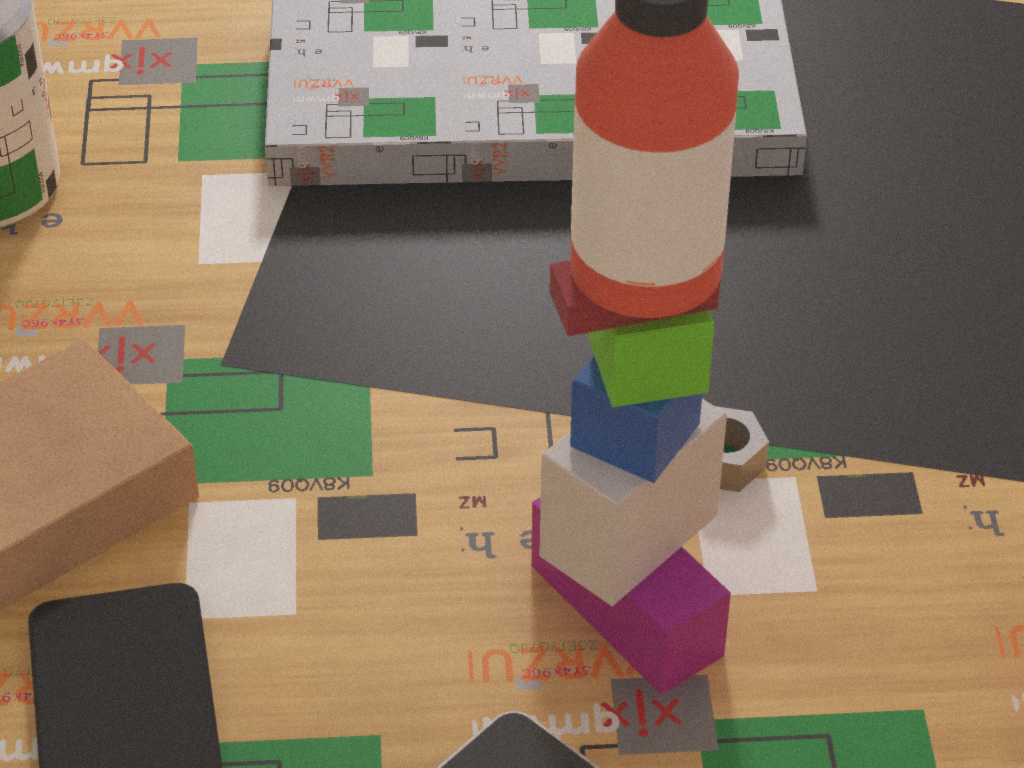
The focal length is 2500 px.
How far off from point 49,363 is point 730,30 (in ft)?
1.288

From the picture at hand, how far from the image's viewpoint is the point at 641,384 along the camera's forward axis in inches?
35.59

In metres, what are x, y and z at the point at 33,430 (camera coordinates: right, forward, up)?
(-0.199, 1.041, -0.019)

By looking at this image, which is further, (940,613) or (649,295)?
(940,613)

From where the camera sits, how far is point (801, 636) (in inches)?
39.72

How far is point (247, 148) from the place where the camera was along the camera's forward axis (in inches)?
48.13

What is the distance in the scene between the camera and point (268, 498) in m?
1.060

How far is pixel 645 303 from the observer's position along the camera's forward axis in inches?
34.07

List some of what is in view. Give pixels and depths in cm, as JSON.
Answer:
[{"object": "block", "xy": [627, 510], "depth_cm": 93.5}]

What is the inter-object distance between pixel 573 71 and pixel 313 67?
0.418 feet

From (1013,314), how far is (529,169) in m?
0.239

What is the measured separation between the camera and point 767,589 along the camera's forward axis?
102.6cm

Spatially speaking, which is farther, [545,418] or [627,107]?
[545,418]

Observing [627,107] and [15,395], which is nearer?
[627,107]

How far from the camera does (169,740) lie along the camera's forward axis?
3.152 ft

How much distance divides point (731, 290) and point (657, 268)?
30.3 centimetres

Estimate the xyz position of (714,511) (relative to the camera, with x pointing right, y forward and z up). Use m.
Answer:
(0.081, 0.997, -0.051)

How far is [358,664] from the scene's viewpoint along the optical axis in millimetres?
998
